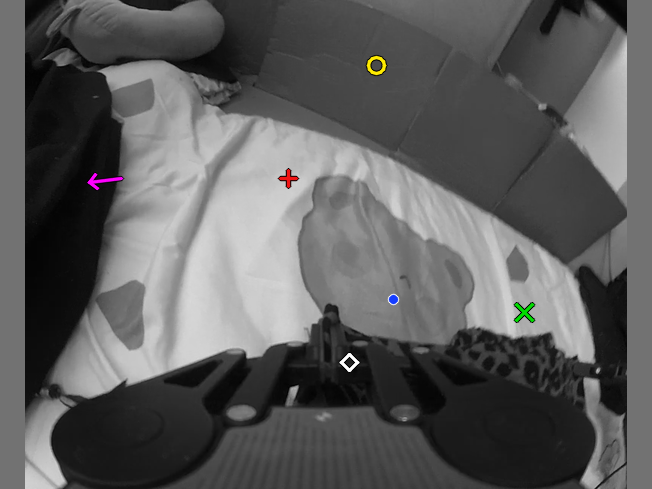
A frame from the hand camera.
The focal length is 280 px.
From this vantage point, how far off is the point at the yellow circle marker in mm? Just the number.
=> 339
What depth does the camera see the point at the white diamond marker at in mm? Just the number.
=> 94
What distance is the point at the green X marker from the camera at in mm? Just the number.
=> 280
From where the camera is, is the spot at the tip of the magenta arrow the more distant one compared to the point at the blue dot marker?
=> no
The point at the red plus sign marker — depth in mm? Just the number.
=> 257
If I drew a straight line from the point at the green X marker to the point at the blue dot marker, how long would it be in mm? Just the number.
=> 210
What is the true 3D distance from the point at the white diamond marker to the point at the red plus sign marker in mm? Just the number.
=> 206
